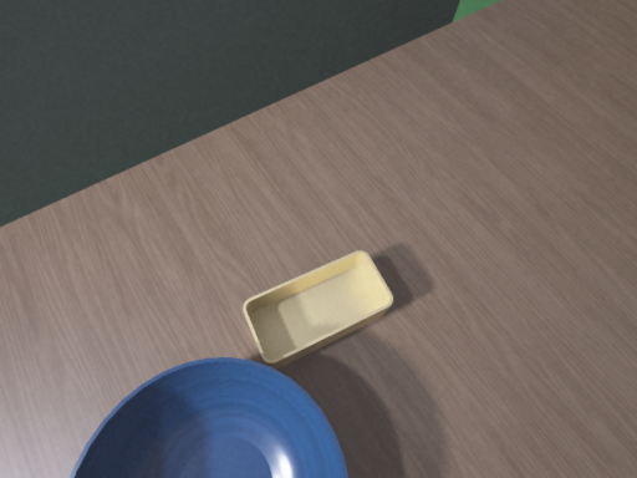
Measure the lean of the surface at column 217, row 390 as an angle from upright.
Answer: 37 degrees.
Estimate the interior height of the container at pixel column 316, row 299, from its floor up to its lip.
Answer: 0.035 m.
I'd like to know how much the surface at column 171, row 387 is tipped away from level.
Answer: 68 degrees.
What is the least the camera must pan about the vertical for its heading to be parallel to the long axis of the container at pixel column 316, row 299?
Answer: 59 degrees.
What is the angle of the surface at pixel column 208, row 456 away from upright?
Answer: 90 degrees.
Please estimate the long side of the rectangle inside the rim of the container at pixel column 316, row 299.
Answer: 0.121 m.
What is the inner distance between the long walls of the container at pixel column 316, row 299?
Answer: 0.055 m.
